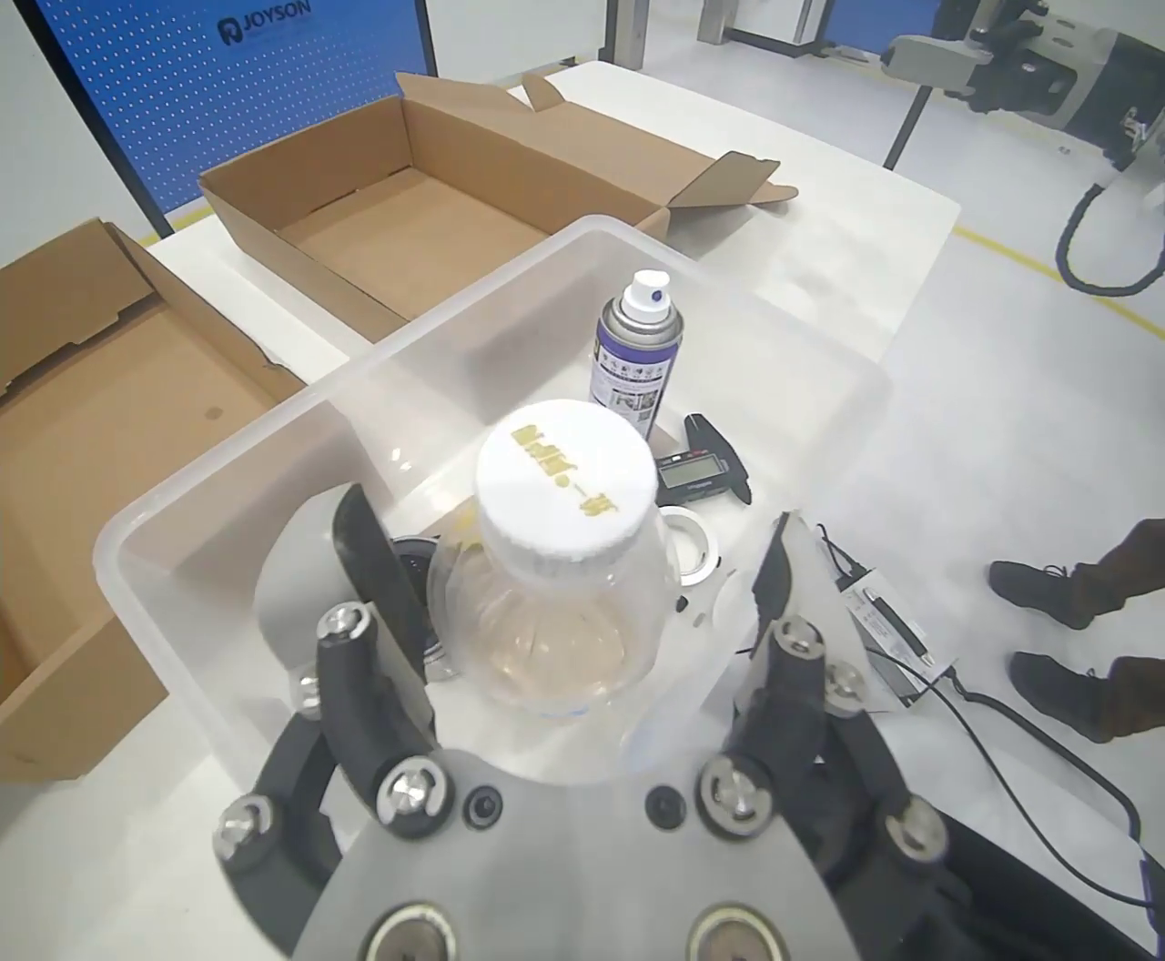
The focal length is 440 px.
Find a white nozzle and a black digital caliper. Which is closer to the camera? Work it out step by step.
White nozzle: pixel (644, 301), depth ≈ 20.3 cm
Black digital caliper: pixel (702, 468), depth ≈ 27.6 cm
Comparison: 20.3 < 27.6
Closer: white nozzle
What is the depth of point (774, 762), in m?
0.066
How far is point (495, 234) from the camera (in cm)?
40.6
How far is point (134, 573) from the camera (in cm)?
14.4
